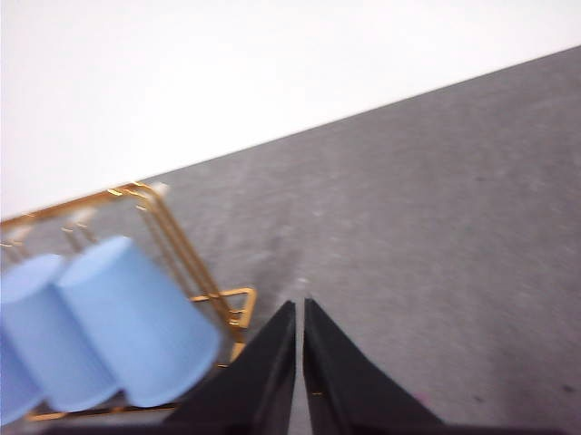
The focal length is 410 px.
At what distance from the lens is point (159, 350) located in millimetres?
292

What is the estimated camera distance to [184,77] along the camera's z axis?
70.6 centimetres

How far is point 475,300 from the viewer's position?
12.74 inches

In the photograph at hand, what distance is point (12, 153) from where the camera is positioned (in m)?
0.837

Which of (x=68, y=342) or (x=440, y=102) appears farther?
(x=440, y=102)

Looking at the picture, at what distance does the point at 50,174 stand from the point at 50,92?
19.2 cm

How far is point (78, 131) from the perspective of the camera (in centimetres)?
79.2

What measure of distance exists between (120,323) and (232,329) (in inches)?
4.72

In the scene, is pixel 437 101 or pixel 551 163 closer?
pixel 551 163

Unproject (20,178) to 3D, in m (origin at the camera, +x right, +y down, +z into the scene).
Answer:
(-0.591, -0.082, 0.875)

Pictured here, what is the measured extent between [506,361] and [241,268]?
0.287m

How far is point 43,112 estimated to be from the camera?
2.537ft

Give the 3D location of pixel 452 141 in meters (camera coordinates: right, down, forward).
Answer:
(0.199, -0.096, 0.527)

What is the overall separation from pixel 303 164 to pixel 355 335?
34.8 centimetres

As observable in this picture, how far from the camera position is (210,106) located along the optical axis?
2.406ft

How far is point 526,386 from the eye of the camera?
0.259m

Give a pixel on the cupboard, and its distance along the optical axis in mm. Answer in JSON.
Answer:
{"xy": [203, 273], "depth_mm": 350}
